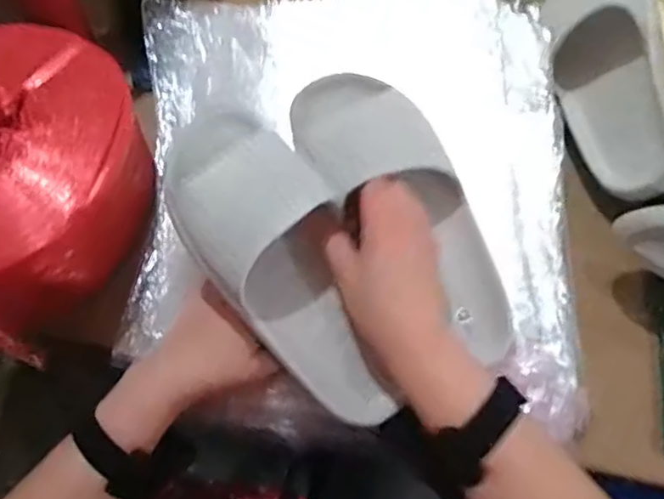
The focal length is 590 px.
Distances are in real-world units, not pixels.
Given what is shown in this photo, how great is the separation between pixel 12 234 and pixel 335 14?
391 millimetres

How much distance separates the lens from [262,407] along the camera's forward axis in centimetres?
51.1

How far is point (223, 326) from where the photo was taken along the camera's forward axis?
48.7 centimetres

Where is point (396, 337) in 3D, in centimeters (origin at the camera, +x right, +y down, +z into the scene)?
(4.1, 5.7, 41.0)

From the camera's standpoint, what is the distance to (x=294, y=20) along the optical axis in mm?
618

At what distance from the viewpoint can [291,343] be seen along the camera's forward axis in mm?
456

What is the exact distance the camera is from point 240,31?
23.84 inches

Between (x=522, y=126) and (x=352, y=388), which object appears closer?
(x=352, y=388)

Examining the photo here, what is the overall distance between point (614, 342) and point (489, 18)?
32.3 centimetres

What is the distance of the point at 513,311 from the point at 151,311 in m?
0.307

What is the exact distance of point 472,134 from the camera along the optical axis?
0.568 m

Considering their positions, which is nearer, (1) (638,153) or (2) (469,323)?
(2) (469,323)

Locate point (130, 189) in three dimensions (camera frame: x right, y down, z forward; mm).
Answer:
(-186, -55, 529)

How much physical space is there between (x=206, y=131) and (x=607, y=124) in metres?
0.403

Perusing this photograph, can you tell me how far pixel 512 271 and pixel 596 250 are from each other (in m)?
0.175

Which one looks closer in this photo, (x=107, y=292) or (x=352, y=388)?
(x=352, y=388)

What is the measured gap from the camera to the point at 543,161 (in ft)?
1.899

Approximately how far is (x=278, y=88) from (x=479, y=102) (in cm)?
19.8

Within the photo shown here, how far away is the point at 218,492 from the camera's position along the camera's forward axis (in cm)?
57.6

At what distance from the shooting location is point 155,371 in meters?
0.462

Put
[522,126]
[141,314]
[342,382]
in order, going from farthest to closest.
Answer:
[522,126]
[141,314]
[342,382]

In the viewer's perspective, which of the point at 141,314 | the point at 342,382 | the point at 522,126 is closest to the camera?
the point at 342,382

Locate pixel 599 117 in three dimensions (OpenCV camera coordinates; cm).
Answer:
(26.5, -13.4, 61.7)
